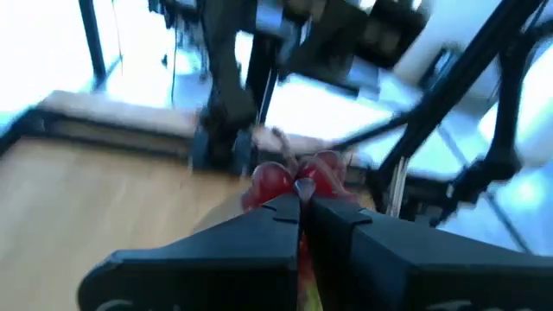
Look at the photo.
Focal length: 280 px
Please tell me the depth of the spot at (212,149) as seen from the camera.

Around 22.1 inches.

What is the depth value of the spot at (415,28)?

Around 8.6 inches.

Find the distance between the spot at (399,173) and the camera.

Around 23.6 inches.

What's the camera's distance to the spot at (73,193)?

Around 18.5 inches.

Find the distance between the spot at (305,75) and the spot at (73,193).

Around 18.1 inches.

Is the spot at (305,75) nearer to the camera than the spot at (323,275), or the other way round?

The spot at (323,275).

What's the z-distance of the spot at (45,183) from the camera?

Around 18.4 inches.

